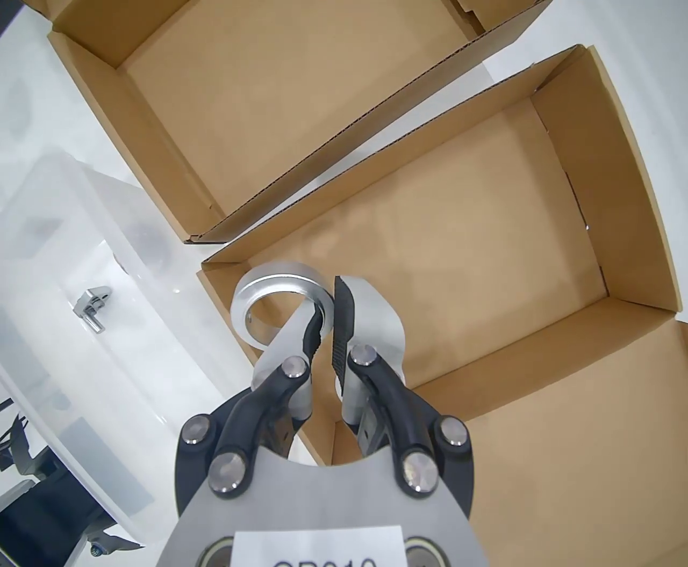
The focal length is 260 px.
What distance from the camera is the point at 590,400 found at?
18.7 cm

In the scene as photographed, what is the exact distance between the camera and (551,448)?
19.4 centimetres

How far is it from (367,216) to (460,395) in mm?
184

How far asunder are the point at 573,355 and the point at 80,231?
19.81 inches

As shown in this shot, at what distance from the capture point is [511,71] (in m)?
0.207

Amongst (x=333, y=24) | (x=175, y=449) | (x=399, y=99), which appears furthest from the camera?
(x=175, y=449)

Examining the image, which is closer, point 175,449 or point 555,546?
point 555,546

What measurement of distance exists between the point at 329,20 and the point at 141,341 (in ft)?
1.253

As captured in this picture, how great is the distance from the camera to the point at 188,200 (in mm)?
213

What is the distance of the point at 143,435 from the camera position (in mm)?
317

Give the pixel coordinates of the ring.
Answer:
[279, 280]

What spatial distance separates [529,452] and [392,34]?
0.370 metres

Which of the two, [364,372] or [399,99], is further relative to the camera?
[399,99]

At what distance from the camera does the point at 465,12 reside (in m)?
0.200

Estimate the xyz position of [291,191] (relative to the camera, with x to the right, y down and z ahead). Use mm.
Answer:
(-41, -79, 223)

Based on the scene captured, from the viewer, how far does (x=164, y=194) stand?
189 millimetres

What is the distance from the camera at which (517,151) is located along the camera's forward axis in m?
0.216

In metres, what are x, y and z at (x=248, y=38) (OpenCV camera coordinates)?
(-0.080, -0.219, 0.216)
